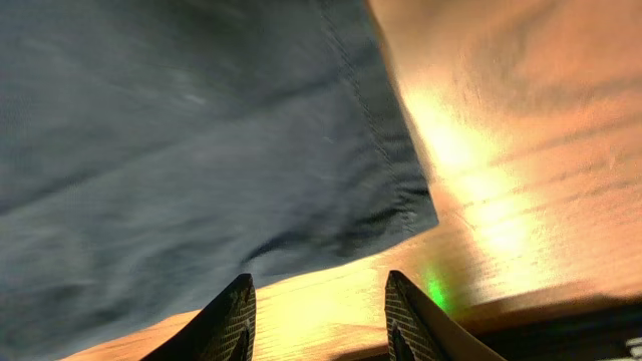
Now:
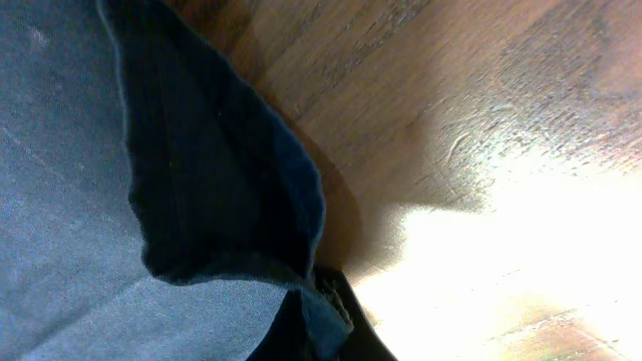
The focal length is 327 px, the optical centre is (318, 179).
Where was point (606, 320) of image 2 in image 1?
[477, 213]
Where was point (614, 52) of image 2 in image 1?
[525, 57]
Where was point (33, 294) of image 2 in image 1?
[53, 161]
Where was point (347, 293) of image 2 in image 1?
on the gripper
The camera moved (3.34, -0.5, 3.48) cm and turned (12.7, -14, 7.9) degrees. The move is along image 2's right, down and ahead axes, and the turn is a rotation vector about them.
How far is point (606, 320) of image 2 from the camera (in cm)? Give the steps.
Match in image 1: (477, 213)
Lens distortion: small
With the camera's turn undone = (477, 213) rotated by (-12.7, 14, -7.9) degrees = (613, 268)
Parallax in y = 268 - 320 = -52 px
Pixels from centre = 268 - 179 = 89 px
Depth = (focal length * move down - pixels from centre * move ahead) / parallax = (327 * (-0.5) - 89 * 3.48) / (-52) = (-163.5 - 309.72) / (-52) = -473.22 / (-52) = 9.1 cm
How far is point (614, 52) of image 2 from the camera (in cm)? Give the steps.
Match in image 1: (525, 57)
Lens distortion: small
With the camera's turn undone = (525, 57) rotated by (-12.7, 14, -7.9) degrees = (620, 83)
Parallax in y = 83 - 52 = 31 px
Pixels from centre = 83 - 179 = -96 px
Depth = (focal length * move down - pixels from centre * move ahead) / parallax = (327 * (-0.5) - (-96) * 3.48) / 31 = (-163.5 - (-334.08)) / 31 = 170.58 / 31 = 5.5 cm
